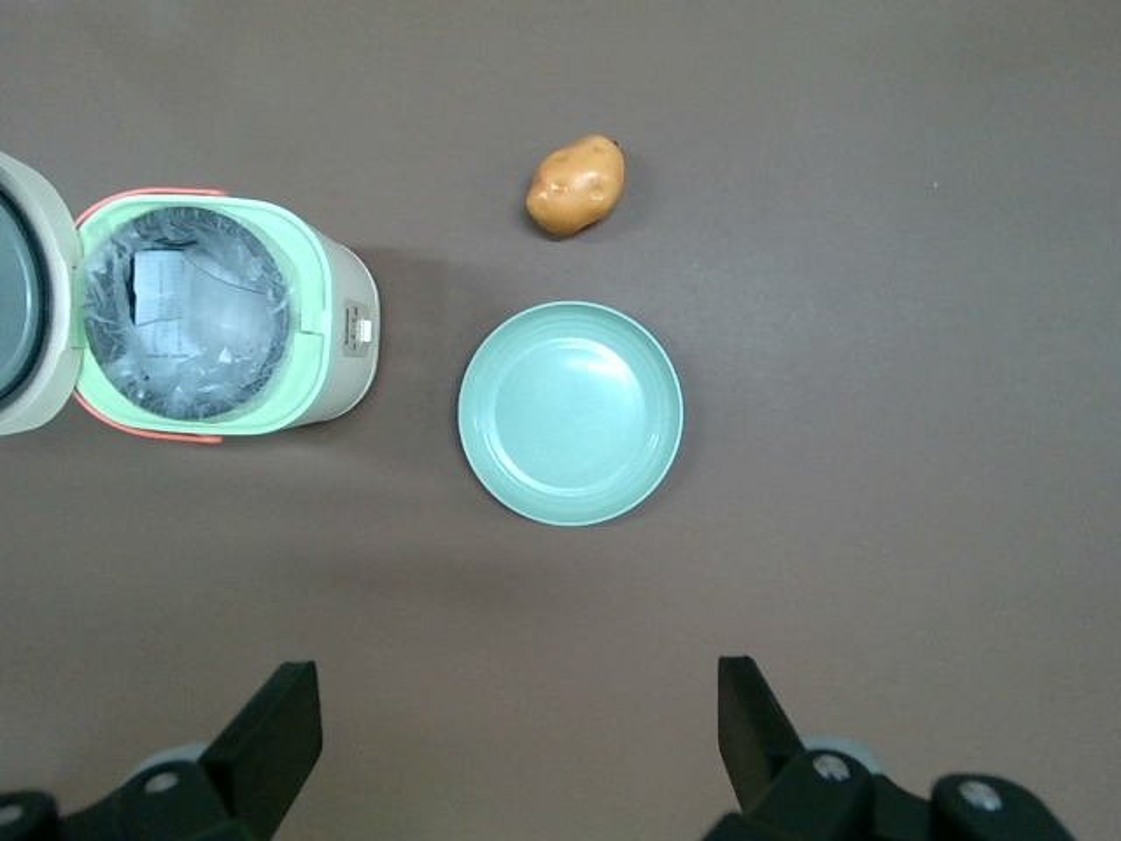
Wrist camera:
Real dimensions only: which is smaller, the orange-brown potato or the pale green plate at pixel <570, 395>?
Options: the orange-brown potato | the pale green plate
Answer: the orange-brown potato
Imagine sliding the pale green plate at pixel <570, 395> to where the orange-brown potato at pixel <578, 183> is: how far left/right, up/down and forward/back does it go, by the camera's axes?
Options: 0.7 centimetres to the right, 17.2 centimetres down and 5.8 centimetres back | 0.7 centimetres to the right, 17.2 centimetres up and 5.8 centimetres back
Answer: 0.7 centimetres to the right, 17.2 centimetres up and 5.8 centimetres back
